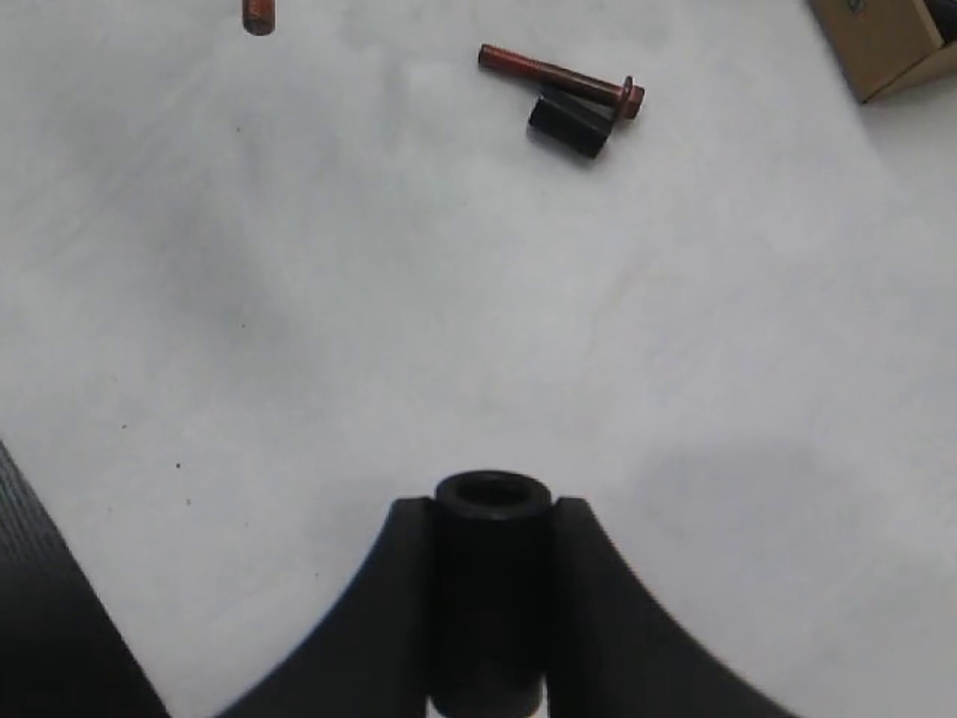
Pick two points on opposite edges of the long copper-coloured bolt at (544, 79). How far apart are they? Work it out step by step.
Actual size ≈ 7.0 cm
Edge pixels: (481, 65), (641, 101)
Size in pixels = √((641 - 481)² + (101 - 65)²) = 164 px
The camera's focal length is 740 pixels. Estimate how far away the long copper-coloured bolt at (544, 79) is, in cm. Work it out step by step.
Distance from the camera = focal length · actual size / size in pixels = 740 · 7.0 / 164 = 31.6 cm
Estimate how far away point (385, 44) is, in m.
0.314
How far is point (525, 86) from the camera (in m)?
0.320
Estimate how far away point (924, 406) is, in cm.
32.7
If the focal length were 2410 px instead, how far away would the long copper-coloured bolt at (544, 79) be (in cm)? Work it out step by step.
Distance from the camera = focal length · actual size / size in pixels = 2410 · 7.0 / 164 = 102.9 cm
